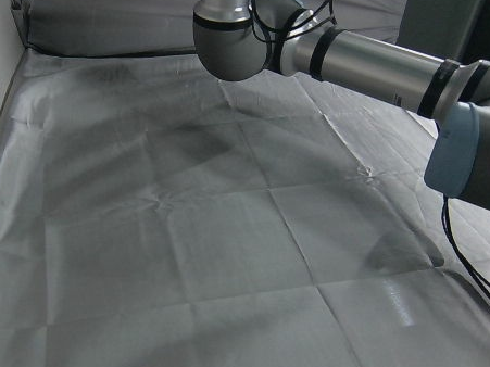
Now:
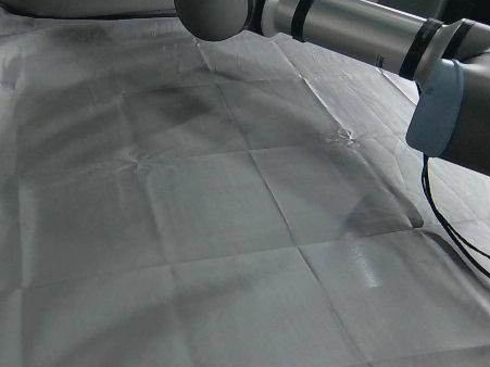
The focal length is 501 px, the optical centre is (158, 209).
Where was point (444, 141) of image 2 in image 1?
[462, 183]
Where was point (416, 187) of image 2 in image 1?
[437, 225]
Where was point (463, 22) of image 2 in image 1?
[480, 63]
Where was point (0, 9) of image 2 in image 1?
[30, 50]
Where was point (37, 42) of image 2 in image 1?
[64, 82]
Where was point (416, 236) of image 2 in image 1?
[437, 275]
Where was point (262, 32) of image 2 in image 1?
[281, 71]
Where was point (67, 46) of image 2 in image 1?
[93, 85]
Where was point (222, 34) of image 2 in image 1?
[241, 75]
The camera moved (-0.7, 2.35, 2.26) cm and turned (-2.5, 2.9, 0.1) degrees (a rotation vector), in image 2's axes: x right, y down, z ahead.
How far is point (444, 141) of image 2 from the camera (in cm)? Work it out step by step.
Match in image 1: (462, 183)
Lens distortion: small
With the camera's turn undone = (462, 183) rotated by (2.5, -2.9, -0.1) degrees = (429, 162)
Disparity in y = 162 - 141 = 21 px
Pixels from centre = 162 - 209 = -47 px
Depth = (focal length * move down - pixels from centre * move ahead) / disparity = (501 * 2.35 - (-47) * 2.26) / 21 = (1177.35 - (-106.22)) / 21 = 1283.57 / 21 = 61.1 cm
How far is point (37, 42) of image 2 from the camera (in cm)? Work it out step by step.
Match in image 1: (64, 82)
Lens distortion: small
With the camera's turn undone = (64, 82) rotated by (2.5, -2.9, -0.1) degrees = (36, 57)
Disparity in y = 57 - 42 = 15 px
Pixels from centre = 57 - 209 = -152 px
Depth = (focal length * move down - pixels from centre * move ahead) / disparity = (501 * 2.35 - (-152) * 2.26) / 15 = (1177.35 - (-343.52)) / 15 = 1520.87 / 15 = 101.4 cm
